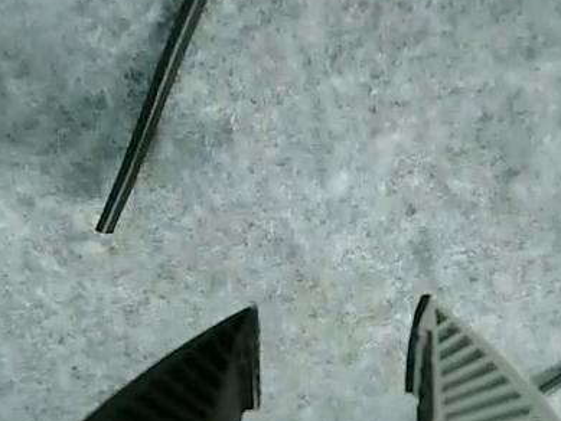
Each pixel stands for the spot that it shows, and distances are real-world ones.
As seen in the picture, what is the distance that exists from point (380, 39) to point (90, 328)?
0.11m

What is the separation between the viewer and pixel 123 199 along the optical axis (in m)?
0.15

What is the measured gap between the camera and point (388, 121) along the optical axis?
0.16 metres

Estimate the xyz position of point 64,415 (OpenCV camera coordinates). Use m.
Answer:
(-0.066, 0.063, 0.199)

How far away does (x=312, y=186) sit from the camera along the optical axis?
0.16 m

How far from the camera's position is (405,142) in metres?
0.16

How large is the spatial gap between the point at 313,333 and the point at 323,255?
1.08 inches

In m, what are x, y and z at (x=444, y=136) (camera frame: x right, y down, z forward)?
(0.040, -0.018, 0.159)

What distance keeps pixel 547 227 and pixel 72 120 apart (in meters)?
0.12

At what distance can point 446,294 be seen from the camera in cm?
18.4

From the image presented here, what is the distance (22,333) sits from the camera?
182 mm

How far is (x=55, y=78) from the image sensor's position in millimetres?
147

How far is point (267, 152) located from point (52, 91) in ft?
0.17

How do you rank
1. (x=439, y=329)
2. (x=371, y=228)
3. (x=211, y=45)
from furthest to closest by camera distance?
(x=371, y=228)
(x=211, y=45)
(x=439, y=329)

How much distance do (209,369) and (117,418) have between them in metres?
0.02

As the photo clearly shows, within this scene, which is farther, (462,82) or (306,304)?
(306,304)

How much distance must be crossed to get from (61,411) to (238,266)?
0.08 m

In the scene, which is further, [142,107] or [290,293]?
[290,293]

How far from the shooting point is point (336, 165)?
161mm

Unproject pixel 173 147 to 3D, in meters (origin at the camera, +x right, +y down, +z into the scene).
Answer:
(-0.025, -0.015, 0.157)

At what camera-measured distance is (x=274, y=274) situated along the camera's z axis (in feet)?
0.58

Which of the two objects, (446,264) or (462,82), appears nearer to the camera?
(462,82)

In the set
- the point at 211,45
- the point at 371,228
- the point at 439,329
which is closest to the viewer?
the point at 439,329
